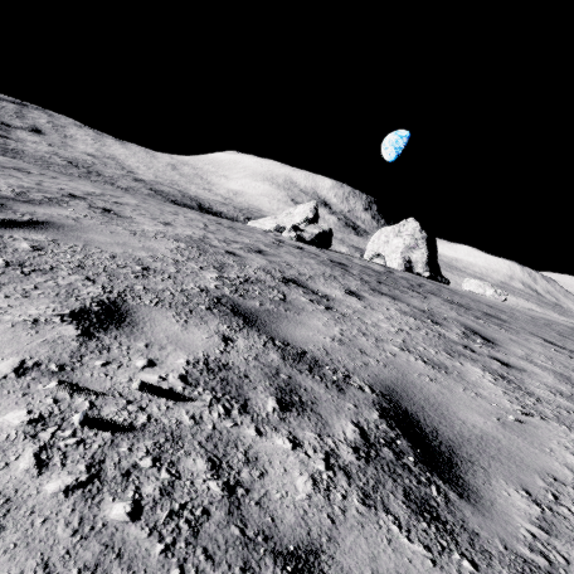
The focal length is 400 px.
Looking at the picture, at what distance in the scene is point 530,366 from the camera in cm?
464

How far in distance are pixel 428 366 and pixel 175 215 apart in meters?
8.97

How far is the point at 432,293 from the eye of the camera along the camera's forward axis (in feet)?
34.6

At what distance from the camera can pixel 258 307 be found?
3792 millimetres

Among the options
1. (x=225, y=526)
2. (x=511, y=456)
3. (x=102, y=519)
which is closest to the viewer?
(x=102, y=519)

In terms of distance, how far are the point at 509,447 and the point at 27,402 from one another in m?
2.48

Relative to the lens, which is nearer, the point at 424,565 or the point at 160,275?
the point at 424,565

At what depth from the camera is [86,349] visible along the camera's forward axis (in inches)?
83.2

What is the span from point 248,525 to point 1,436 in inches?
32.5

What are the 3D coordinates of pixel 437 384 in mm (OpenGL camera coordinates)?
(1205, -765, -3160)

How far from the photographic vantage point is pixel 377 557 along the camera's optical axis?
1.34 m

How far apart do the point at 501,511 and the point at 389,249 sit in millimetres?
36407

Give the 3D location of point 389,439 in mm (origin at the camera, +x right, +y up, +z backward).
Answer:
(537, -776, -2094)

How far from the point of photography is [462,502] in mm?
1745

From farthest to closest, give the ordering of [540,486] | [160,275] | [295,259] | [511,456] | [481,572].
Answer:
[295,259]
[160,275]
[511,456]
[540,486]
[481,572]

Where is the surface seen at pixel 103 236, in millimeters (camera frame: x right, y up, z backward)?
(-2065, 605, -4825)

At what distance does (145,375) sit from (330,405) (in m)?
0.97

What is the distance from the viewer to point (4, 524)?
1140 millimetres

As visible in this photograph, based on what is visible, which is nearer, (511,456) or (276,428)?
(276,428)

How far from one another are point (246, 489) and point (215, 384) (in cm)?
72

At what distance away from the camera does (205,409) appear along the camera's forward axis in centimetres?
189

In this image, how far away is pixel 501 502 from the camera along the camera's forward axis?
183 centimetres

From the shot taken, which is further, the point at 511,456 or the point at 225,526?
the point at 511,456
